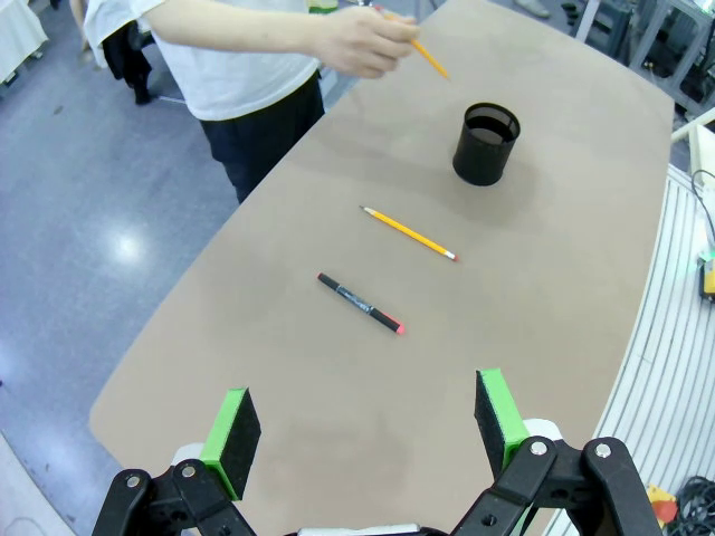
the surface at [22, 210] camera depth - 175.9 cm
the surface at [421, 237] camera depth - 55.8 cm
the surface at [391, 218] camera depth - 57.6 cm
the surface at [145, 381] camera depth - 49.3 cm
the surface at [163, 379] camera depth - 49.5 cm
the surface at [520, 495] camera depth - 7.9 cm
